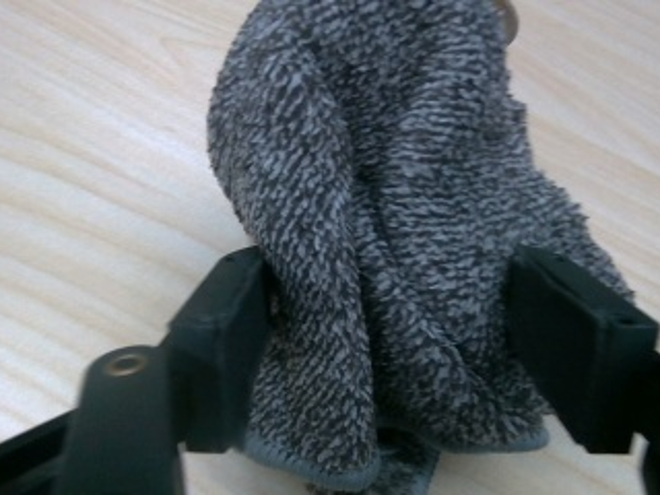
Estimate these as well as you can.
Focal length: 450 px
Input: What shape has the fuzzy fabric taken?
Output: It is bunched into an irregular, folded heap that narrows toward the top and spreads out lower down.
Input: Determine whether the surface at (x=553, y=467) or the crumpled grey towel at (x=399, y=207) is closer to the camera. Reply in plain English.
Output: The crumpled grey towel at (x=399, y=207) is nearer.
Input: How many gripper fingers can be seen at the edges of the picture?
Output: Two
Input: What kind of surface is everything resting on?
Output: A light surface with wood grain
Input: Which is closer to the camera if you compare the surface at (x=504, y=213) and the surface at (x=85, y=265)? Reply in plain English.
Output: The surface at (x=504, y=213) is in front.
